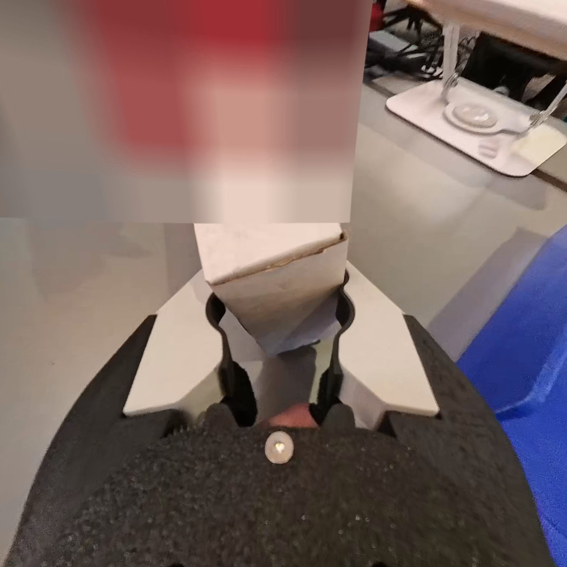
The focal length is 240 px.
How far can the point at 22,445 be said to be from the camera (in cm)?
14.8

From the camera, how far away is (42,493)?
0.152ft

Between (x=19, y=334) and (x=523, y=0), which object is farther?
(x=523, y=0)

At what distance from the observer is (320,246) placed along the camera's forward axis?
8.3 centimetres

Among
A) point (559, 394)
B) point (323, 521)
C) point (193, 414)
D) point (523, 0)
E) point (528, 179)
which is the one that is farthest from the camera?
point (528, 179)

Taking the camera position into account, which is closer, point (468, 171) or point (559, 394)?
point (559, 394)

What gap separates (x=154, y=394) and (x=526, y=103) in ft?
7.445

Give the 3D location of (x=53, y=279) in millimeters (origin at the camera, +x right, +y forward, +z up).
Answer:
(-198, 204, 3)

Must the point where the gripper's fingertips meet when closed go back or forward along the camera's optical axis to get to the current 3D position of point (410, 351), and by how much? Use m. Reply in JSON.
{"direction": "back", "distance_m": 0.077}

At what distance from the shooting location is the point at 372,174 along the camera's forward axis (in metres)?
0.293

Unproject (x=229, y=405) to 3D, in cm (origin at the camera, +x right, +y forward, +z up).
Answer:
(-3.6, 16.1, -8.3)

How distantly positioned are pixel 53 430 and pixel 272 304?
0.172m

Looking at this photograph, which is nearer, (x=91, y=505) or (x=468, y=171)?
(x=91, y=505)

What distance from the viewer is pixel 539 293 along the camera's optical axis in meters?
0.153

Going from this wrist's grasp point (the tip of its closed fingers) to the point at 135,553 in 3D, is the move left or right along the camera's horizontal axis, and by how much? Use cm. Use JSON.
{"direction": "left", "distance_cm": 2.2}

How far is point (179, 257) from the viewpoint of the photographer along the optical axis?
0.728 ft

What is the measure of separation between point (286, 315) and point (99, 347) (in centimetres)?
15.6

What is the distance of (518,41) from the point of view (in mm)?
232

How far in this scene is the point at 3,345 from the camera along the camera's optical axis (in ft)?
0.578

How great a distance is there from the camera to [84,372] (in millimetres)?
170

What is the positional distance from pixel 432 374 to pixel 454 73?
51.4 cm

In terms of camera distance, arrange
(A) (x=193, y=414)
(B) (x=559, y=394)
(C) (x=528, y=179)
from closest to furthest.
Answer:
1. (A) (x=193, y=414)
2. (B) (x=559, y=394)
3. (C) (x=528, y=179)

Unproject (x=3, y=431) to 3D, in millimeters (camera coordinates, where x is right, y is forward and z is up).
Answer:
(-178, 151, -94)

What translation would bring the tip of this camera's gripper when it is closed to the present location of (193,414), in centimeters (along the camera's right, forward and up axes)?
(-2.4, -8.7, -5.1)

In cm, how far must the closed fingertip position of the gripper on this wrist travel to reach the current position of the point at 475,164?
33.1

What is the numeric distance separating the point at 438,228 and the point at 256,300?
24.4cm

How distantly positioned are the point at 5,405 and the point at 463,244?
398mm
